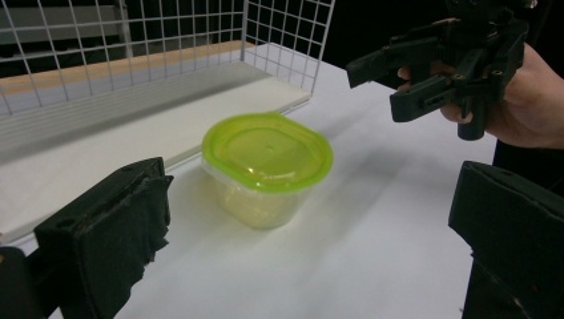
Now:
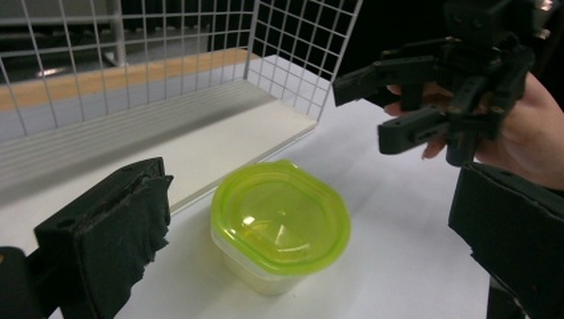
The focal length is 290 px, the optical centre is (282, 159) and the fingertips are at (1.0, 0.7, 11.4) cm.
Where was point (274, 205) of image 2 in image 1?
[263, 145]
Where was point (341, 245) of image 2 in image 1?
[324, 171]
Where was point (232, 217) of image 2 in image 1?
[222, 154]
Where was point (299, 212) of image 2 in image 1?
[286, 150]
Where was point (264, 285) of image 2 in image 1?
[255, 216]
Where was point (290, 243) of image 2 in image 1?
[277, 171]
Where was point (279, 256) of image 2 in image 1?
[267, 181]
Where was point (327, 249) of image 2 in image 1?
[312, 174]
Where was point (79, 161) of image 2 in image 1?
[88, 125]
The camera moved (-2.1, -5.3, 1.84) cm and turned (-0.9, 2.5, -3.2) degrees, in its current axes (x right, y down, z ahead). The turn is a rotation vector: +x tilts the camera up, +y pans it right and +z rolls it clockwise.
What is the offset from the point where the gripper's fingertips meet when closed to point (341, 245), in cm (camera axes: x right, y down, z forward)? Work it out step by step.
In image 1: (324, 171)
Lens distortion: small
Without the rotation = (324, 171) rotated by (0.9, -2.5, 3.2) degrees = (311, 168)
Parallax in y = 168 − 245 = -77 px
Pixels from centre = 168 − 159 = 9 px
Depth = (focal length × move down − pixels from centre × move ahead) / parallax = (290 × (-5.3) − 9 × 1.84) / (-77) = (-1537 − 16.56) / (-77) = -1553.56 / (-77) = 20.2 cm
Right of the camera = (x − centre x) × depth / focal length = (341 − 282) × 20.2 / 290 = 4.1 cm
Down from the camera = (y − centre y) × depth / focal length = (245 − 159) × 20.2 / 290 = 6.0 cm
Offset = (right, down, depth) − fingertips = (4.1, 6.0, 20.2) − (1.0, 0.7, 11.4) = (3.1, 5.3, 8.8) cm
If I closed now, would that point be between the fingertips? no
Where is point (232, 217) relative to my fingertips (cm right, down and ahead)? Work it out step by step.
In image 1: (222, 154)
Lens distortion: small
Without the rotation = (222, 154) rotated by (0.9, -2.5, 3.2) degrees = (209, 146)
Parallax in y = 146 − 217 = -71 px
Pixels from centre = 146 − 159 = -13 px
Depth = (focal length × move down − pixels from centre × move ahead) / parallax = (290 × (-5.3) − (-13) × 1.84) / (-71) = (-1537 − (-23.92)) / (-71) = -1513.08 / (-71) = 21.3 cm
Right of the camera = (x − centre x) × depth / focal length = (232 − 282) × 21.3 / 290 = -3.7 cm
Down from the camera = (y − centre y) × depth / focal length = (217 − 159) × 21.3 / 290 = 4.3 cm
Offset = (right, down, depth) − fingertips = (-3.7, 4.3, 21.3) − (1.0, 0.7, 11.4) = (-4.7, 3.6, 9.9) cm
If I closed now, would that point be between the fingertips? no
